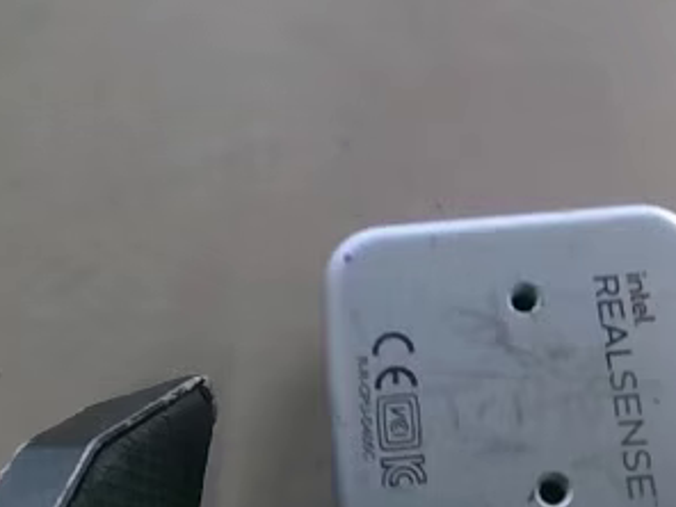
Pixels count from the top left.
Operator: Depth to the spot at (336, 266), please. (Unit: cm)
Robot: ~9.9cm.
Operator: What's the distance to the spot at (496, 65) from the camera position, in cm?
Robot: ~14.0cm.
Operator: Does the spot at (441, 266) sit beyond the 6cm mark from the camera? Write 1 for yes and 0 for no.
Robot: 1
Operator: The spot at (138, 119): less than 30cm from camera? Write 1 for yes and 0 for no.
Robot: 1
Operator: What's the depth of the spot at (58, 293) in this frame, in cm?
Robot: ~12.8cm.
